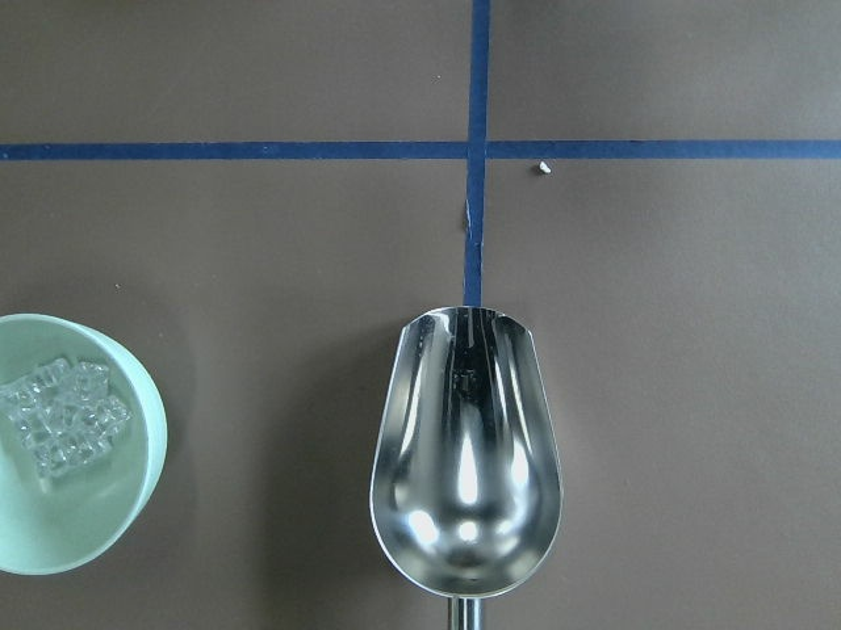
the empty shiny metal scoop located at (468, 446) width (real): 9.5 cm
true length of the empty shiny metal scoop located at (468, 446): 14.9 cm
